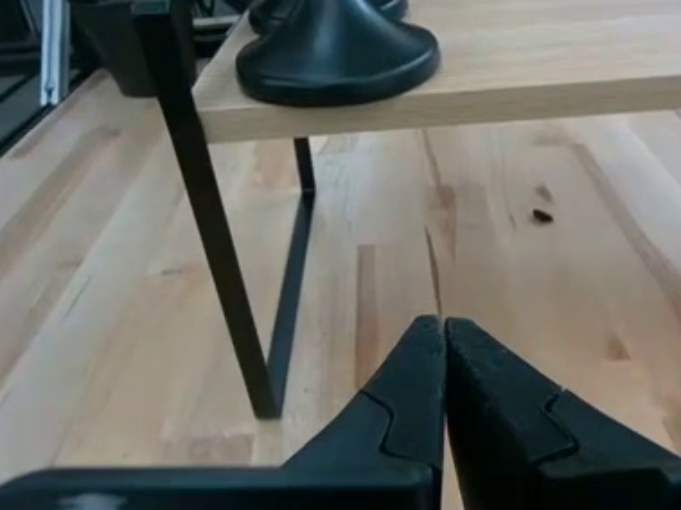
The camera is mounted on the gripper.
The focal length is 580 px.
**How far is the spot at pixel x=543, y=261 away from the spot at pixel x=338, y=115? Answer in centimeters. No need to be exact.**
20 centimeters

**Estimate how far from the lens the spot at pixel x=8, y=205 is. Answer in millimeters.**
464 millimeters

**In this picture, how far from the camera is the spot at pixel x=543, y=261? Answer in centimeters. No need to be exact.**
33 centimeters

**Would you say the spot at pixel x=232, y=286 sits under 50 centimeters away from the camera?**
yes

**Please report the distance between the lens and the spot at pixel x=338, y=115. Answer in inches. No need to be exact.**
7 inches

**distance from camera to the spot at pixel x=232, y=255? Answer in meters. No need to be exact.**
0.21 meters

